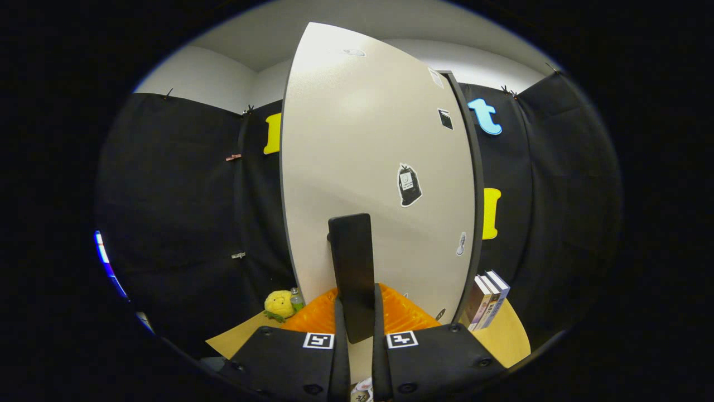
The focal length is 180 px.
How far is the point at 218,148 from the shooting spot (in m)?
0.775

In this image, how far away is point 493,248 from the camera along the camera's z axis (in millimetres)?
804

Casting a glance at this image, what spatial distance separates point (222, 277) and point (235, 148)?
0.898 meters

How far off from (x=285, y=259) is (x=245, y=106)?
1247 mm

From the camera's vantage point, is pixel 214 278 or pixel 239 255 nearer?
pixel 214 278

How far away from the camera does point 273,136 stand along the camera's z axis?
0.890 meters

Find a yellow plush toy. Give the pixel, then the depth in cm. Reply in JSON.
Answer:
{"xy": [279, 304], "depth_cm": 58.9}

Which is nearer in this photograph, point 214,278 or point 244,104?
point 214,278

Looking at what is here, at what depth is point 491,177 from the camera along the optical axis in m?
0.777

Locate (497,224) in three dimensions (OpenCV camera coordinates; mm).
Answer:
(731, 99, 792)

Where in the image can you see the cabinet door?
[368, 167]

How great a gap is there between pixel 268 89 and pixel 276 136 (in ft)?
1.897

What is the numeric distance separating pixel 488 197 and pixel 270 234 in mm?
1211

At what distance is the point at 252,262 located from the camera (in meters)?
0.937

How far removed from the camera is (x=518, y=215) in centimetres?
74.8

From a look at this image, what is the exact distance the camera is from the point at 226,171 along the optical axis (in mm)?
845

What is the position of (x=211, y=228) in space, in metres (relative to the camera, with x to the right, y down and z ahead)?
(-0.823, 0.128, 0.746)

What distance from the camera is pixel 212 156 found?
0.743 m
